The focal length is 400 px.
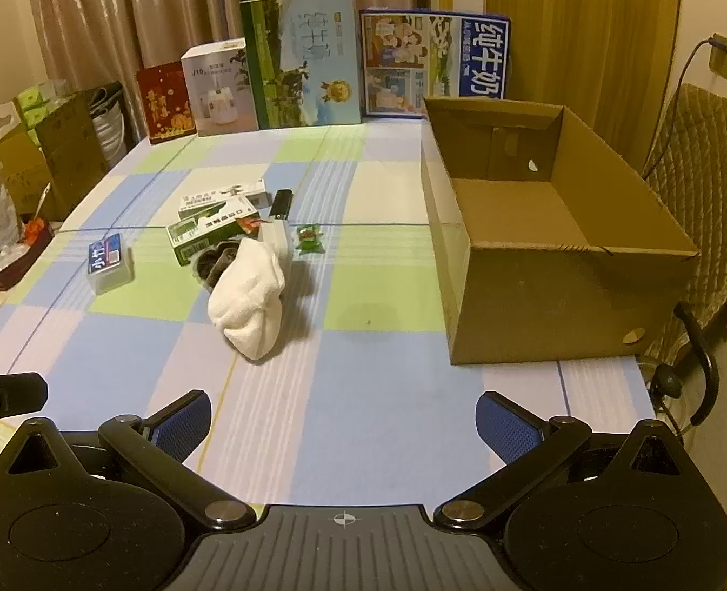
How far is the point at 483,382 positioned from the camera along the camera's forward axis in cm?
33.6

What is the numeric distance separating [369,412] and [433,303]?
137 mm

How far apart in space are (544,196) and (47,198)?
140.3 cm

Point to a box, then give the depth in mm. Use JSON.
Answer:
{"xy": [551, 247], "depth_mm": 257}

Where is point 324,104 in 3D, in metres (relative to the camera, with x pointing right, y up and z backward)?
(-0.070, 0.363, -0.710)

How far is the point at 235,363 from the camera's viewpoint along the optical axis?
1.174ft

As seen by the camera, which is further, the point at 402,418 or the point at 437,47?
the point at 437,47

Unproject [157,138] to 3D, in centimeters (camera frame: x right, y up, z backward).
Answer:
(-43.5, 33.6, -73.8)

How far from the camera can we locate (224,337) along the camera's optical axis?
1.246 feet

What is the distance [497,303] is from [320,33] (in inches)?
23.14

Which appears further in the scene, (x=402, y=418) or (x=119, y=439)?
(x=402, y=418)

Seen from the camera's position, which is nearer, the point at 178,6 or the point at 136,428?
the point at 136,428

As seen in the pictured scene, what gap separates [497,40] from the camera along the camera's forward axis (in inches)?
24.09

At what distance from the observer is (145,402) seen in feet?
1.062

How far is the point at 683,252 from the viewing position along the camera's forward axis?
0.252 m

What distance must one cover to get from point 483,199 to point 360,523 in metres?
0.536

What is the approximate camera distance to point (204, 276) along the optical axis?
426mm

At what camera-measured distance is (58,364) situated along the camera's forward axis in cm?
35.0
